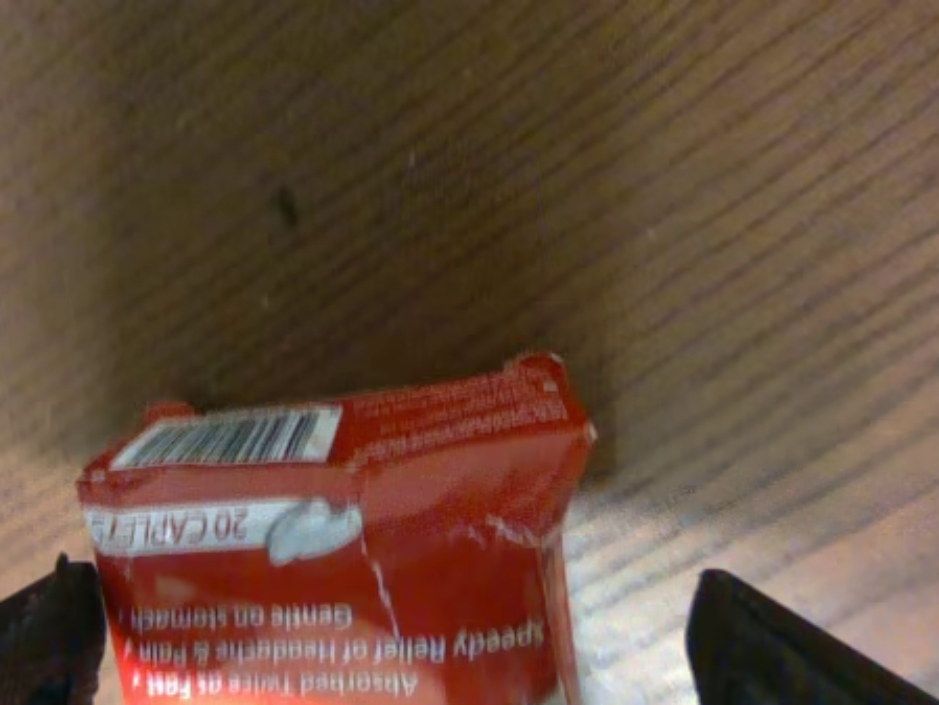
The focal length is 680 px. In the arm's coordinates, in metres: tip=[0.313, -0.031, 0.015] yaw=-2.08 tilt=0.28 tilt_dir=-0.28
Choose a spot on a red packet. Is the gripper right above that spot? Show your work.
Red packet: at (325, 532)
Where the gripper would land: (393, 622)
Offset right in the image: about -0.007 m
Offset up in the image: about 0.019 m
Image right, in the arm's axes = (cos(yaw), sin(yaw)) = (cos(-2.08), sin(-2.08)) = (-0.487, -0.873)
Image up, in the arm's axes = (-sin(yaw), cos(yaw)) = (0.873, -0.487)
Move = offset right * image right + offset up * image up = -0.007 * (-0.487, -0.873) + 0.019 * (0.873, -0.487) = (0.020, -0.003) m
Target = tip + move = (0.313, -0.031) + (0.020, -0.003) = (0.333, -0.034) m
Distance to move = sqrt(0.020^2 + (-0.003)^2) = 0.02022 m
Lined up (within 0.02 m)? 0.02022 >= 0.02, so no
